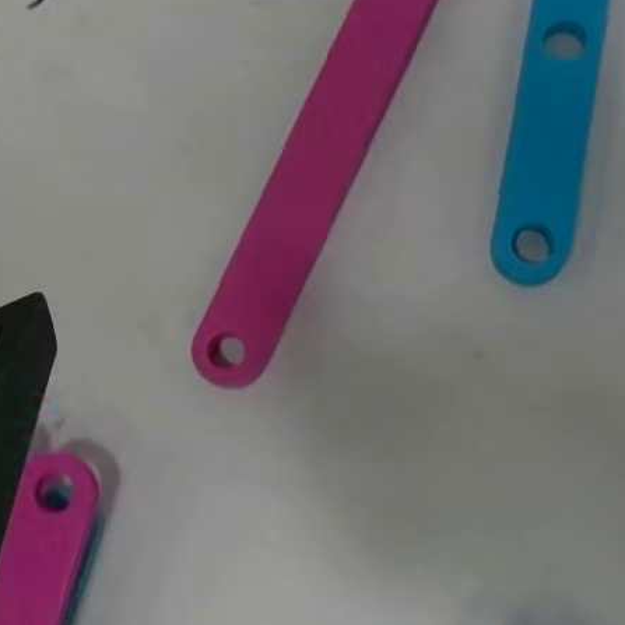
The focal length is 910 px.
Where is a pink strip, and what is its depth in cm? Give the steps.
Position in the image: (329, 144)
Edge pixels: (289, 131), (361, 165)
Span in the image = √((361 - 289)² + (165 - 131)²) = 80 px
True span ≈ 2.0 cm
Distance = focal length × true span / span in the image = 910 × 2.0 / 80 = 22.8 cm
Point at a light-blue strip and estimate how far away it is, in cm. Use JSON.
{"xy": [562, 62], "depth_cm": 21.5}
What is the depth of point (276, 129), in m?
0.23
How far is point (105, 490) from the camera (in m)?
0.22
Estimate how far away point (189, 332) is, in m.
0.23
